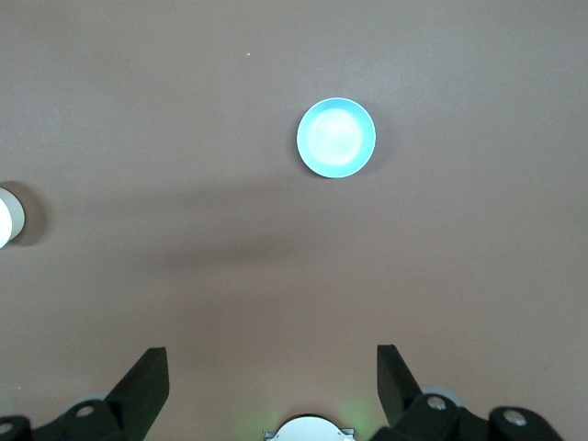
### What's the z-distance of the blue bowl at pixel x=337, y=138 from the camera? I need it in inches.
23 inches.

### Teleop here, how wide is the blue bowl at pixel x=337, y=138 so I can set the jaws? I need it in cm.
13 centimetres.

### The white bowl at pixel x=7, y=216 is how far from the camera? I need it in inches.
23 inches.

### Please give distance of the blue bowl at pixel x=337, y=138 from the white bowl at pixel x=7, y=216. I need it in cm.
56 centimetres.

